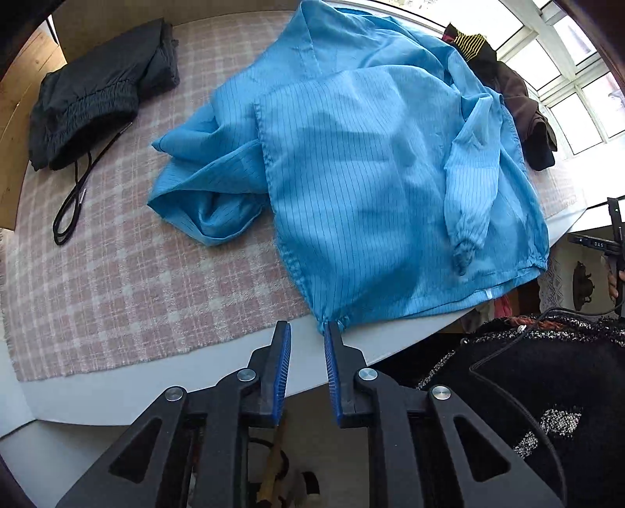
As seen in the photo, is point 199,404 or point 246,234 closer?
point 199,404

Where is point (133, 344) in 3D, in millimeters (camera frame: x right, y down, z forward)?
(-205, 94, 211)

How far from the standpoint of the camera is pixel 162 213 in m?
0.215

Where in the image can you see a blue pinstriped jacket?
(370,175)

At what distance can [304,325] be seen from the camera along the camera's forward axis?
0.258 meters

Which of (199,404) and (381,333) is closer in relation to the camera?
(199,404)

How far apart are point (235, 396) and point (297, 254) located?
15.7 centimetres

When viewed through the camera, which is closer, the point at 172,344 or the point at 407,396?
the point at 407,396

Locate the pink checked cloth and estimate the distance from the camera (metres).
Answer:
[116,282], 0.215 metres

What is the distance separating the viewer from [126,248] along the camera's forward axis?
0.728 feet

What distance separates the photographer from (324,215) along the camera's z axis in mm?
206

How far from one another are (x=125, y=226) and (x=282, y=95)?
0.231 m

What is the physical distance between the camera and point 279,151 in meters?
0.195

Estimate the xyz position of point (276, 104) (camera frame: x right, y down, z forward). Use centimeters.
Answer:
(-3.2, -15.4, 19.3)

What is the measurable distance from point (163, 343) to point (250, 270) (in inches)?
5.20

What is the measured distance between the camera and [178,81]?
0.812ft

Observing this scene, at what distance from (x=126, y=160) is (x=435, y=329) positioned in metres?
0.480

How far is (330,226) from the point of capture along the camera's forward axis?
207mm

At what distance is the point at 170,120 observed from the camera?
24.8 cm
